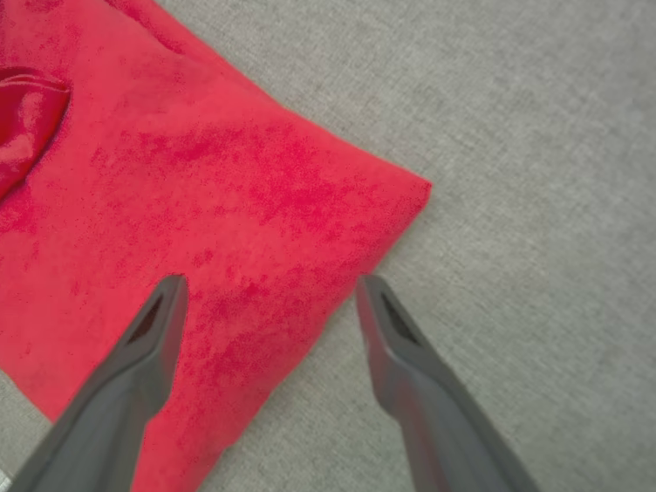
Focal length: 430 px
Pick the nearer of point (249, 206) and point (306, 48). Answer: Of the two, point (249, 206) and point (306, 48), the one nearest the camera is point (249, 206).
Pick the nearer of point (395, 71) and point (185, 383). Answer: Of the two, point (395, 71) and point (185, 383), the one nearest the camera is point (185, 383).
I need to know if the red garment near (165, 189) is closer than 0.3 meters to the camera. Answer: yes
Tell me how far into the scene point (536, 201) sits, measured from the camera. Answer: Point (536, 201) has a depth from the camera of 0.166 meters.
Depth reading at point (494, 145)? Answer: Point (494, 145) appears at a camera distance of 0.170 meters.
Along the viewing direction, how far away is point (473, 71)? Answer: The image puts point (473, 71) at a depth of 0.176 meters.
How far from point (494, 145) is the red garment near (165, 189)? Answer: The distance from the red garment near (165, 189) to point (494, 145) is 0.124 meters.
